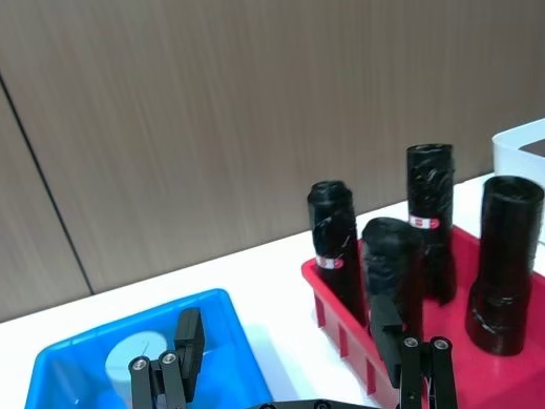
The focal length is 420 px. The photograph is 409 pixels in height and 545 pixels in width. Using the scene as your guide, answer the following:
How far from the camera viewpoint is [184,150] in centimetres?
52.4

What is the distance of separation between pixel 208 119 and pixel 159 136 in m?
0.065

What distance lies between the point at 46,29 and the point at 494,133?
65.3 cm

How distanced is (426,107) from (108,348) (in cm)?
52.1

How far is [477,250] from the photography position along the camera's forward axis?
0.424m

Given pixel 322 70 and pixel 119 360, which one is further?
pixel 322 70

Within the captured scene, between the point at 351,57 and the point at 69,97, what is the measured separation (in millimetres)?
353

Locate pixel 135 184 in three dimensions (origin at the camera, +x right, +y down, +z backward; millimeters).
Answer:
(-173, -26, -523)

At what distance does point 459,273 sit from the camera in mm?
456

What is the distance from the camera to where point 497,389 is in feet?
1.170

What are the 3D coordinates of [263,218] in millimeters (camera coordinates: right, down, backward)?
(-14, 19, -599)

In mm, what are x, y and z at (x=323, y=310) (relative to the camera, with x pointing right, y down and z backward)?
(53, 109, -434)

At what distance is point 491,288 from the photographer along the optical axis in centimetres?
35.4

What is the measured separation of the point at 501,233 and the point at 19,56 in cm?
49.5

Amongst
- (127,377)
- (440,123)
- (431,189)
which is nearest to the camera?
(127,377)

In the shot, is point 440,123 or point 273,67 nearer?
point 273,67

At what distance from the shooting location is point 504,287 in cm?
34.7

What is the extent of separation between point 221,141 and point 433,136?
33.1 cm

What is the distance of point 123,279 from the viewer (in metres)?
0.570

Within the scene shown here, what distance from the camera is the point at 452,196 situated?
0.419m

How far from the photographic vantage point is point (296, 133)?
1.844 ft

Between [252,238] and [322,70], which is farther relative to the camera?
[252,238]

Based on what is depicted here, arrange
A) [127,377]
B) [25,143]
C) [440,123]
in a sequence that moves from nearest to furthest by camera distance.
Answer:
[127,377] < [25,143] < [440,123]
